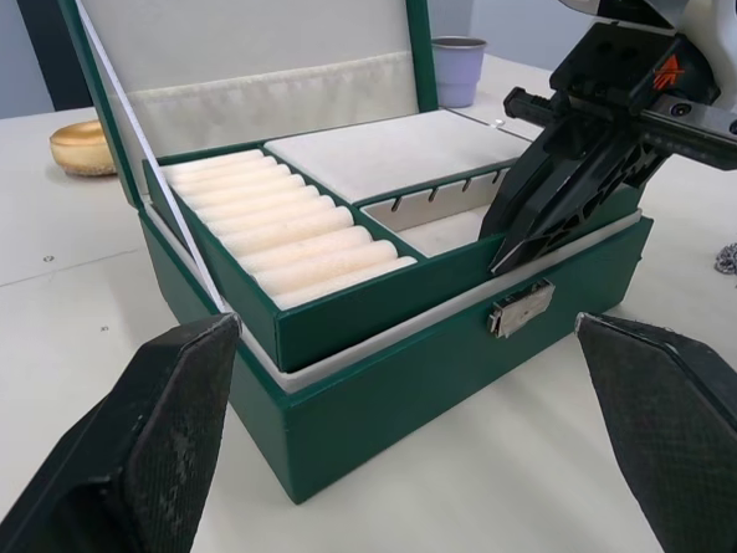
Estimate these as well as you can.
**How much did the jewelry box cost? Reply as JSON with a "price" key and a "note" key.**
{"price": null, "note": "can't tell the price from the photo"}

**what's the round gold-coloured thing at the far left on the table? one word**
Bowl

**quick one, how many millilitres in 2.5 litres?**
2.5 litres is 2500 millilitres.

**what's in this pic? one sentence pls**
A robot gripper is reaching into an open green jewelry box on a white table, with the camera's own dark gripper fingers in the foreground.

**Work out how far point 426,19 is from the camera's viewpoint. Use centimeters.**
35.7

